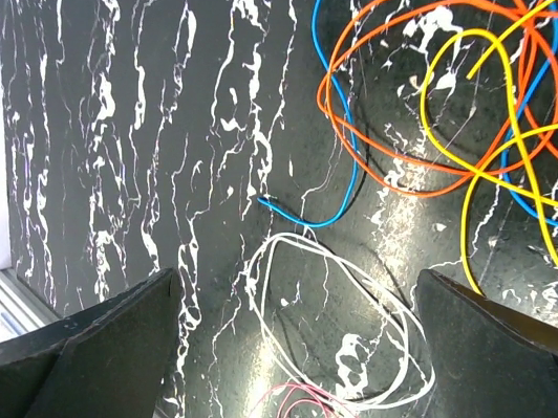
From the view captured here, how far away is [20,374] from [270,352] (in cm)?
25.8

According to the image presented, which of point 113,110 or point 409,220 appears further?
point 113,110

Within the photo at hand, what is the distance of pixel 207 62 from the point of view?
0.993ft

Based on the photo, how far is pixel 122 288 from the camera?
428 mm

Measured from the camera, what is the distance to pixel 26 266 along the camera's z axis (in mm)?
579

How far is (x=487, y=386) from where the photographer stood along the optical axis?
0.291 ft

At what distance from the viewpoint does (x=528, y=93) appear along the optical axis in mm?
175

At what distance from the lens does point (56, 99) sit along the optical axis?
452 millimetres

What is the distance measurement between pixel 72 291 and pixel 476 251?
46.6 cm

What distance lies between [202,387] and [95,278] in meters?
0.18

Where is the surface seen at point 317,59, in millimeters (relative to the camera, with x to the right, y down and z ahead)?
(23, -89, 245)

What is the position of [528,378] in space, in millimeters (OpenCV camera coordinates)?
(46, 32, 72)

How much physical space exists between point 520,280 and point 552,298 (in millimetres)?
15

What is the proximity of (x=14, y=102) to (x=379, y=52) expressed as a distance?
481 mm

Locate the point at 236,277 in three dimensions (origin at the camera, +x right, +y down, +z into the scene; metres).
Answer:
(-0.032, 0.053, 0.318)

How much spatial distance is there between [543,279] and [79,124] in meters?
0.43

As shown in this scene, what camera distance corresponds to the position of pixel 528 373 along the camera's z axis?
72 millimetres

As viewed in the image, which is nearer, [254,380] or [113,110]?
[254,380]

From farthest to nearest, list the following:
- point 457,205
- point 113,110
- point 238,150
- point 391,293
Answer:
point 113,110 → point 238,150 → point 391,293 → point 457,205

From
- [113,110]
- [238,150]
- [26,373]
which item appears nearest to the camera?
[26,373]

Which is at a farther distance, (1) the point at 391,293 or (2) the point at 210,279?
(2) the point at 210,279

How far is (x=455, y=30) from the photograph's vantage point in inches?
7.68

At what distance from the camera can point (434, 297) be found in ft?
0.41
